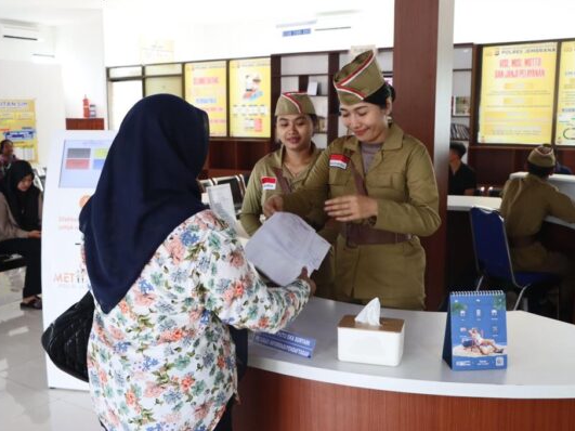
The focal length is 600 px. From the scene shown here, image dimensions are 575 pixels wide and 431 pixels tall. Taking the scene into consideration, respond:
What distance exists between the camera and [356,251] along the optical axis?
2.32 m

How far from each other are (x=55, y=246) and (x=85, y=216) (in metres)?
2.18

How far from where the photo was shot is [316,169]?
2.53m

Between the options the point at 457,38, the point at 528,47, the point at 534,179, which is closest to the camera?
the point at 534,179

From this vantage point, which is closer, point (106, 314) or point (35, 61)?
point (106, 314)

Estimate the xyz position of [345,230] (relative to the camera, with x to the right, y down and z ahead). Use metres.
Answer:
(0.23, 0.06, 2.36)

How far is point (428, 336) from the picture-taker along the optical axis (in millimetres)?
1891

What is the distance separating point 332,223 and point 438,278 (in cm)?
98

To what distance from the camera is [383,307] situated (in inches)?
91.2

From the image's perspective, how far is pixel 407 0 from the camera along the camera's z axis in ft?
9.91

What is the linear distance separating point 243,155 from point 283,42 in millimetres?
2584

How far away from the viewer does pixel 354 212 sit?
2.01 meters

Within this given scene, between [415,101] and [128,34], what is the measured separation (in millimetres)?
10565

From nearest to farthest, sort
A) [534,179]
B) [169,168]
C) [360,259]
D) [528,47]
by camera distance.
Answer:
[169,168], [360,259], [534,179], [528,47]

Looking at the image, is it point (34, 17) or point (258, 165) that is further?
point (34, 17)

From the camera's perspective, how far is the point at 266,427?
1906 millimetres

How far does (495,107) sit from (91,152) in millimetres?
6690

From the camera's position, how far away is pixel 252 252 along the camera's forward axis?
71.1 inches

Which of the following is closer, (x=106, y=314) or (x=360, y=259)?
(x=106, y=314)

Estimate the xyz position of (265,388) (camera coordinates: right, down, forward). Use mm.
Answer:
(-68, 539, 1879)

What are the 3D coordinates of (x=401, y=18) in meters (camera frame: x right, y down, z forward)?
(0.57, -0.99, 3.06)

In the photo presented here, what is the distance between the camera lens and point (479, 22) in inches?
381

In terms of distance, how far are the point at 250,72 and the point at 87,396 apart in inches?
314
